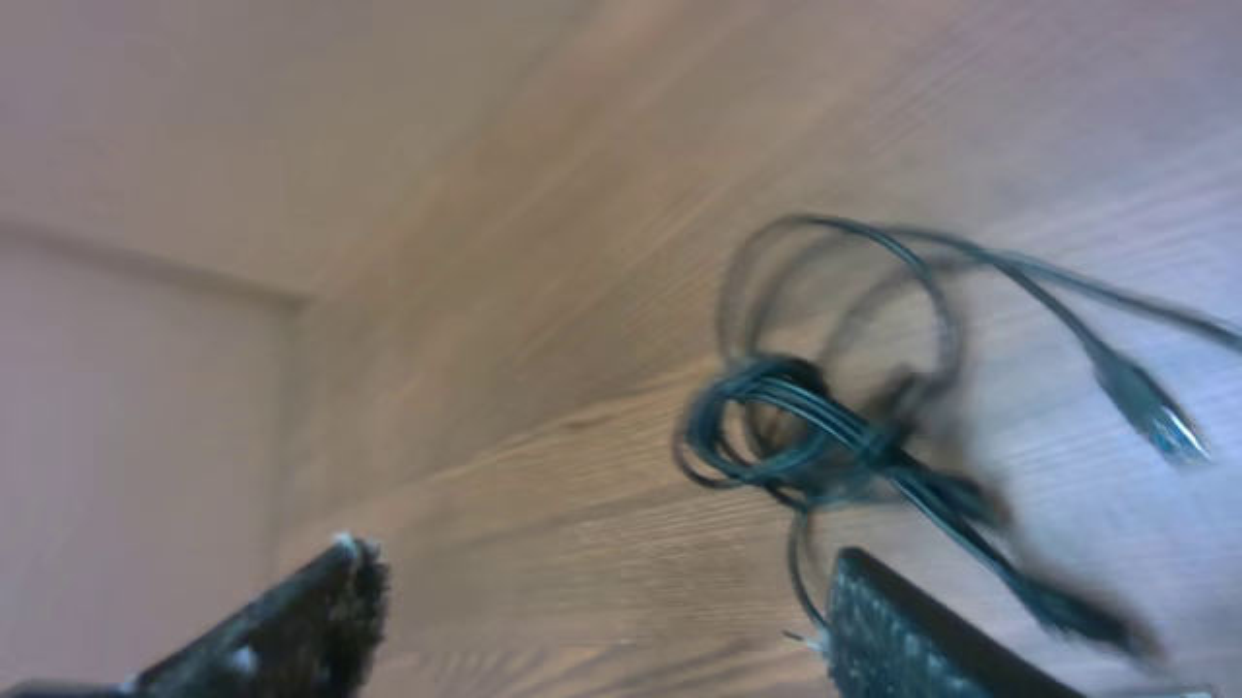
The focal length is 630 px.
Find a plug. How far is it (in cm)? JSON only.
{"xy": [1153, 413], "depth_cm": 23.4}
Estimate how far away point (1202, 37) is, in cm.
24.5
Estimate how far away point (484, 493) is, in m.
0.552
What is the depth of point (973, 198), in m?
0.296
